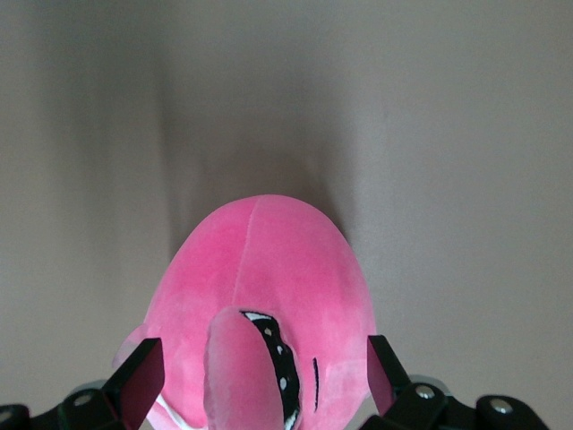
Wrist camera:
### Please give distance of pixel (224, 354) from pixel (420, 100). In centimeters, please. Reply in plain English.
distance from pixel (224, 354) to pixel (420, 100) is roughly 24.1 centimeters

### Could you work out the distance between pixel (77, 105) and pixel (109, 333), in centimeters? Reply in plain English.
distance from pixel (77, 105) to pixel (109, 333) is roughly 21.0 centimeters

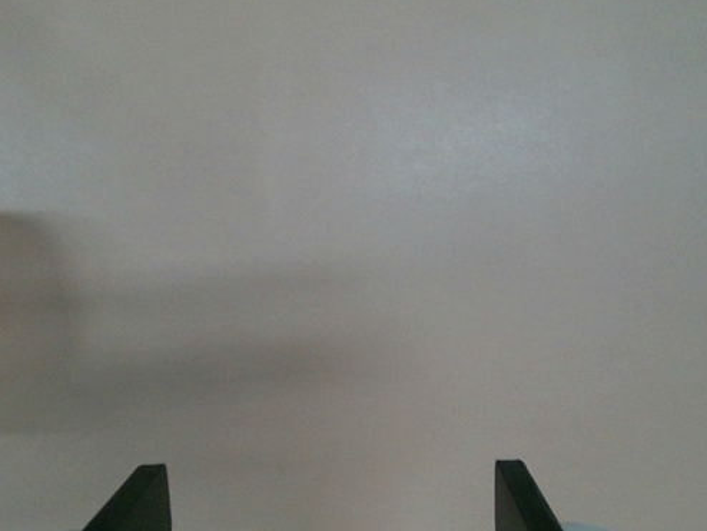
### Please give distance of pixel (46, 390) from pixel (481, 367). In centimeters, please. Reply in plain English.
distance from pixel (46, 390) to pixel (481, 367) is roughly 50.4 centimeters

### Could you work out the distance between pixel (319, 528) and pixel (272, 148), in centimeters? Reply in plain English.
distance from pixel (319, 528) to pixel (272, 148) is roughly 44.9 centimeters

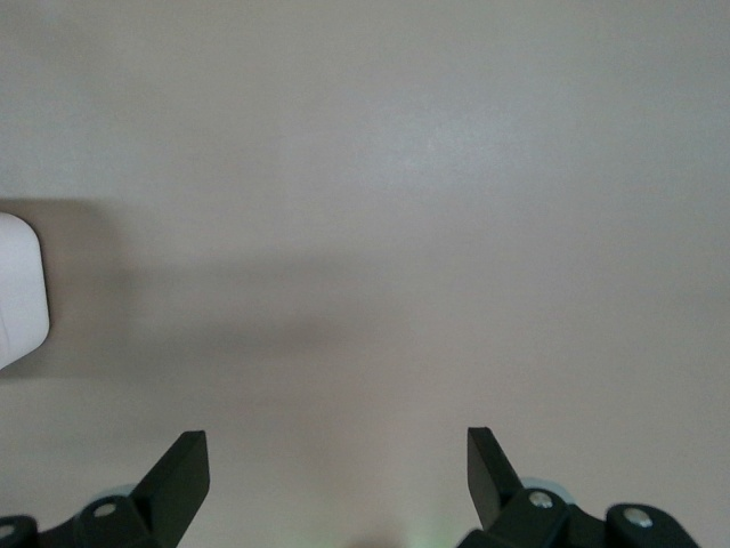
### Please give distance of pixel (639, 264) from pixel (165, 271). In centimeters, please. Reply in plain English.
distance from pixel (639, 264) to pixel (165, 271) is roughly 66.3 centimeters

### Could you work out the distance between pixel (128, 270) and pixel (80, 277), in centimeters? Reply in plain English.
distance from pixel (128, 270) to pixel (80, 277) is roughly 7.1 centimeters

